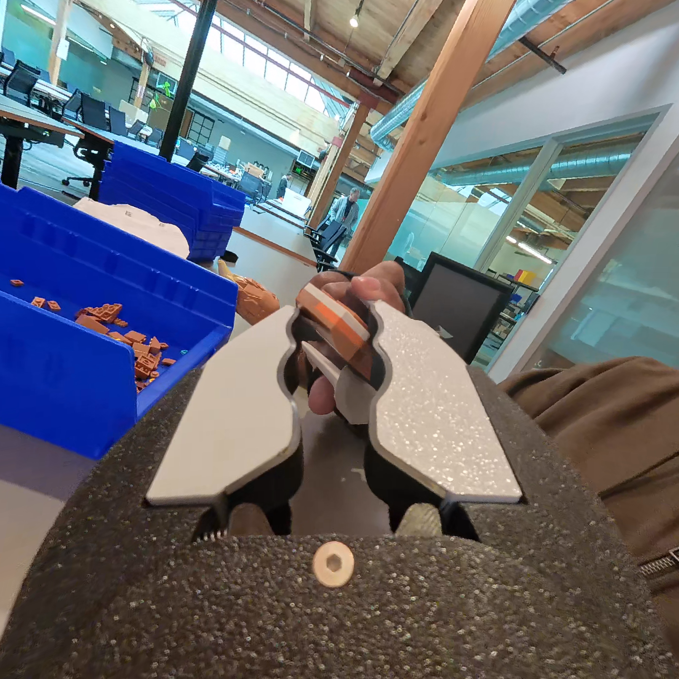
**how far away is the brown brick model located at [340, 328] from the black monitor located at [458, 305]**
~92 cm

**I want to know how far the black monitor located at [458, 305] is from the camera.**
~98 cm

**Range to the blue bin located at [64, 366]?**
~20 cm

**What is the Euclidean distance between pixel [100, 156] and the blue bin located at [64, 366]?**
~446 cm

